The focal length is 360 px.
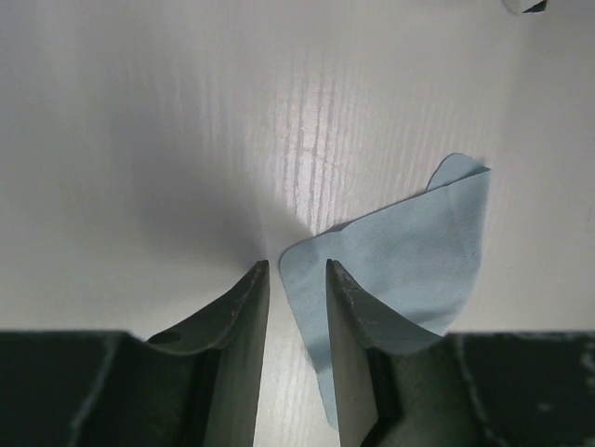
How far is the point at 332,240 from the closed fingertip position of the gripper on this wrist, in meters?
0.02

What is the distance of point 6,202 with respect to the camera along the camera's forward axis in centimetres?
11.2

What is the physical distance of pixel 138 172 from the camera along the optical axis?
0.400 ft

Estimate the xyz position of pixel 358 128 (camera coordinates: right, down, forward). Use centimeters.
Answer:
(2.3, -3.9, 14.2)

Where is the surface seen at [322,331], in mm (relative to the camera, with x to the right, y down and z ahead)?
(10, 50, 175)

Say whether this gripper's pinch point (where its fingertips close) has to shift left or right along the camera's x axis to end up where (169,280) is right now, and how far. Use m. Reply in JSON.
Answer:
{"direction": "left", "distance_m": 0.049}

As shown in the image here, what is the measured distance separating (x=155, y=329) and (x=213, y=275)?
32mm

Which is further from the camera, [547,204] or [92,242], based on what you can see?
[547,204]

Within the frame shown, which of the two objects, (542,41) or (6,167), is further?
(542,41)

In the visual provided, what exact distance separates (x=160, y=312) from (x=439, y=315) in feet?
0.47

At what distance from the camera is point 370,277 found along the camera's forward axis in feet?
0.56

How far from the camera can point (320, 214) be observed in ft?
0.49

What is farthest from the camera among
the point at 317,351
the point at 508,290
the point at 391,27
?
the point at 508,290

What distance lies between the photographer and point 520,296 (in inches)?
8.59

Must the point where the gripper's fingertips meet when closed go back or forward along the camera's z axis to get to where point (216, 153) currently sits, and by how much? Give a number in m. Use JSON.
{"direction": "back", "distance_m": 0.022}

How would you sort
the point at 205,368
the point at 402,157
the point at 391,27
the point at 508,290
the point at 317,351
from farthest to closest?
the point at 508,290, the point at 317,351, the point at 402,157, the point at 391,27, the point at 205,368

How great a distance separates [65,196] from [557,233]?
242 mm

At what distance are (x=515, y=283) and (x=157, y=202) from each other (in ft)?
0.66

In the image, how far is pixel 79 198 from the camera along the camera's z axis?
0.12 metres

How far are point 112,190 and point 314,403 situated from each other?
14.6 cm

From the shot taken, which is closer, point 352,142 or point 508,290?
point 352,142

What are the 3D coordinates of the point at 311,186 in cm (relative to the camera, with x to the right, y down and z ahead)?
(0.4, -1.6, 14.5)

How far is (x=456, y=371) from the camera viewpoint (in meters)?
0.04

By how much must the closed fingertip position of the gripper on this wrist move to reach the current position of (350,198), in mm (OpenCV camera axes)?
(23, -29, 4)

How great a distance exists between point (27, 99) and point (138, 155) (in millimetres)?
33

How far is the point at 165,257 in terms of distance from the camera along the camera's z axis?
13.6cm

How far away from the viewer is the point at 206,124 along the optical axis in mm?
123
